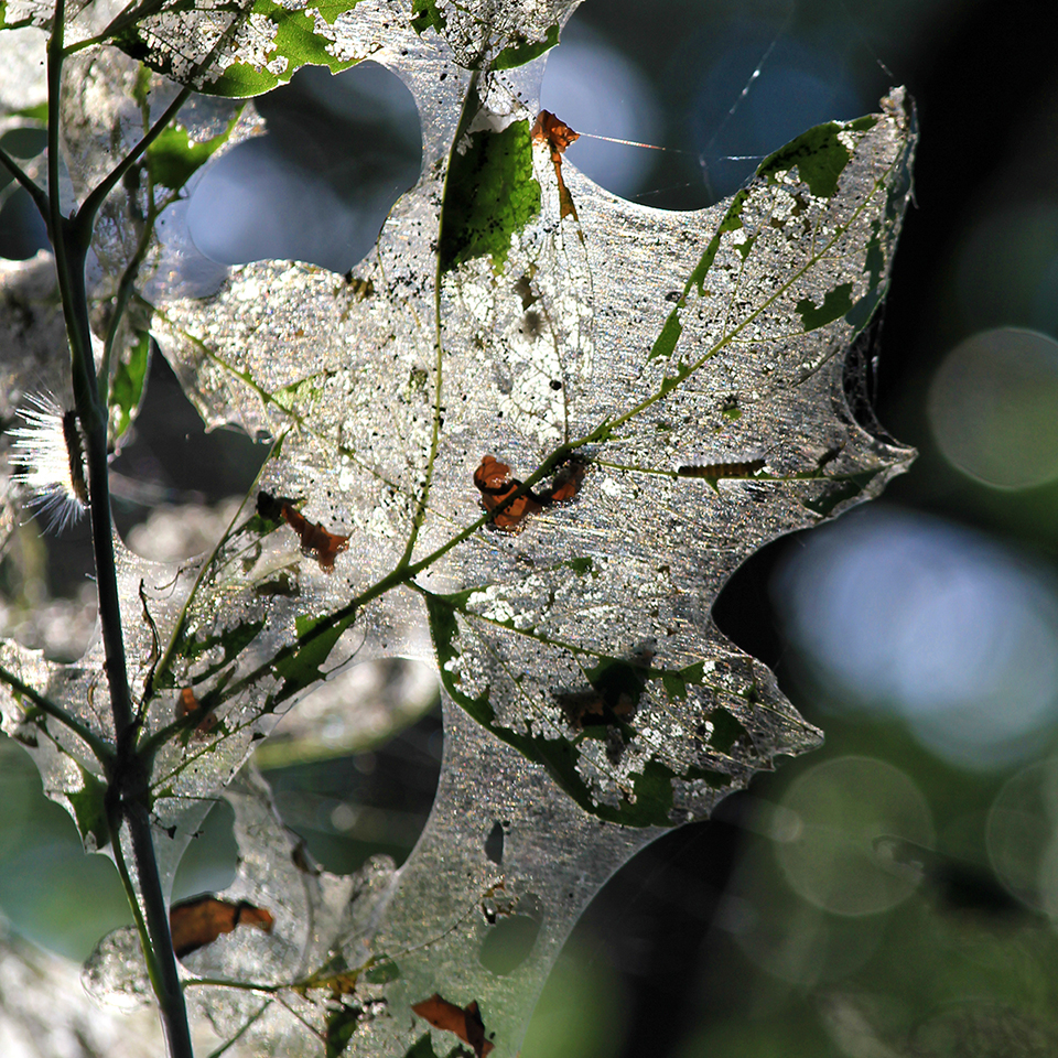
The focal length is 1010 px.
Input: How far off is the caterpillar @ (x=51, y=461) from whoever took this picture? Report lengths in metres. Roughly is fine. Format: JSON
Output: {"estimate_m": 0.23}
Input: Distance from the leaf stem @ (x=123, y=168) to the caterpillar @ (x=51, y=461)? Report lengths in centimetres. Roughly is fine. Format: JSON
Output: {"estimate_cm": 7}
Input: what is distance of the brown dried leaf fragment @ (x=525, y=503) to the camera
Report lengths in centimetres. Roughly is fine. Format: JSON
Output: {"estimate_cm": 22}
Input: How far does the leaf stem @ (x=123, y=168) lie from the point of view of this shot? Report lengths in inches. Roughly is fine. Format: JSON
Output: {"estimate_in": 8}
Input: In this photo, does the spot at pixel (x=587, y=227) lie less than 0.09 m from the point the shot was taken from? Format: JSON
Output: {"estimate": false}
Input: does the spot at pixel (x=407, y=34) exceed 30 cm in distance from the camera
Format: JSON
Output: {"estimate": false}
